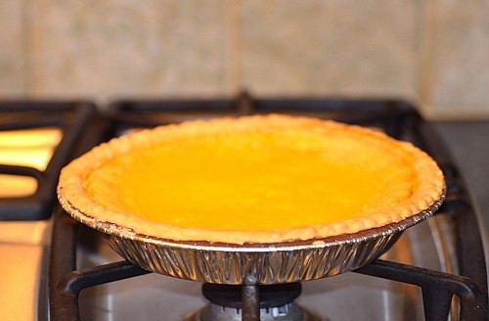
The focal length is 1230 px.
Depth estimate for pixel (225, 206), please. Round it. 76 centimetres
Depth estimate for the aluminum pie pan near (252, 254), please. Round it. 68 centimetres
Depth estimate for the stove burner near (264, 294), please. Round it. 77 centimetres
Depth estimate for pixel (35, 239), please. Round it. 86 centimetres
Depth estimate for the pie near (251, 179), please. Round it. 81 centimetres
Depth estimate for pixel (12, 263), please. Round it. 83 centimetres
